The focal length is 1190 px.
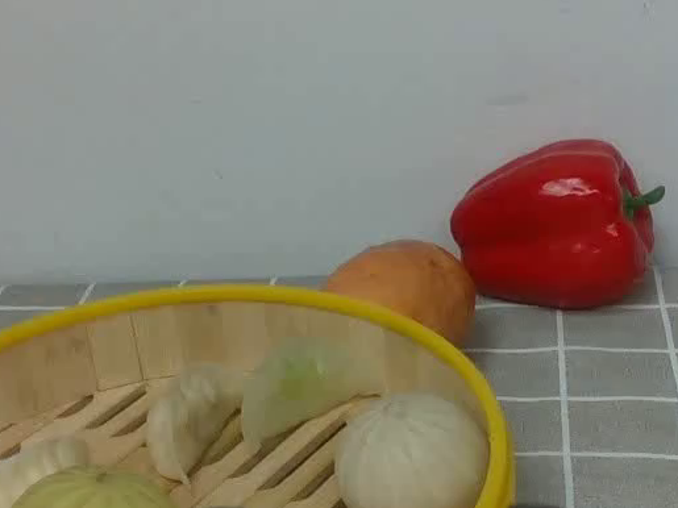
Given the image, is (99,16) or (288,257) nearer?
(99,16)

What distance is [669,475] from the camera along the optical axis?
17.09 inches

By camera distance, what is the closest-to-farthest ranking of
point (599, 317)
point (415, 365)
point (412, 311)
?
point (415, 365)
point (412, 311)
point (599, 317)

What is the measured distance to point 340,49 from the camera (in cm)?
55.9

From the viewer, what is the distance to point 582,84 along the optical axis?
559 mm

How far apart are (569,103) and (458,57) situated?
0.057m

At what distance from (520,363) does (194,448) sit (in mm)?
162

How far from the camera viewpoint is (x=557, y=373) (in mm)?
502

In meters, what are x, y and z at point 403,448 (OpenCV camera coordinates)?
(0.020, 0.060, 0.362)

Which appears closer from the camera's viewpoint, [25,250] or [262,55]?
[262,55]

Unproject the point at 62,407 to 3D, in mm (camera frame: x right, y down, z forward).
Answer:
(-105, 59, 453)

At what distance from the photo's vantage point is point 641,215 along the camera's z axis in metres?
0.546

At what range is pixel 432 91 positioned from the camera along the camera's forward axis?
0.565m

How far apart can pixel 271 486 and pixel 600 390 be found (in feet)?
0.507

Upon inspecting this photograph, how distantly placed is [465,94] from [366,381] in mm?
184

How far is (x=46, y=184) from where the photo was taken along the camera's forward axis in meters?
0.602

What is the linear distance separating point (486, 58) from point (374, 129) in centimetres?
6.3

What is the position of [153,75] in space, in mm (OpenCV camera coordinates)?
(-88, -85, 571)

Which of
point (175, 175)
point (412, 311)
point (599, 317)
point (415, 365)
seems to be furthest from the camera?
point (175, 175)

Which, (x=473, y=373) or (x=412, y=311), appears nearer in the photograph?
(x=473, y=373)

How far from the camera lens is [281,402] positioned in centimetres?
42.4

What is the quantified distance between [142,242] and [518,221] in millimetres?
198

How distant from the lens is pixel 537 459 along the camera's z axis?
0.448m
